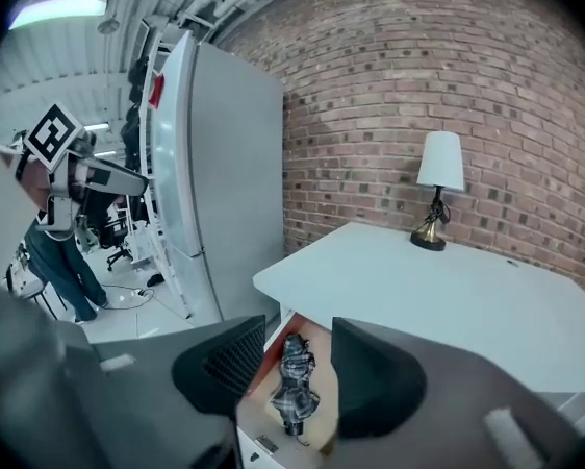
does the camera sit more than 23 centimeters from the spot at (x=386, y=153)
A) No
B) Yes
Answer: B)
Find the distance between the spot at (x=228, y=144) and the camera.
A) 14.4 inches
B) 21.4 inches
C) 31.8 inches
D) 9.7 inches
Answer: B)
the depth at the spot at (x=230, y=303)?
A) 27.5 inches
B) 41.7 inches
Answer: A)
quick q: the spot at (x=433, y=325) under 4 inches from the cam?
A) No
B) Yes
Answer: A)
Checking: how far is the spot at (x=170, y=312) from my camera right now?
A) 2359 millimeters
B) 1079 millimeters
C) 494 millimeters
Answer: B)
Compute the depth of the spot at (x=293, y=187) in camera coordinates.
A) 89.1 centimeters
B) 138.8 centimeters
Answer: A)
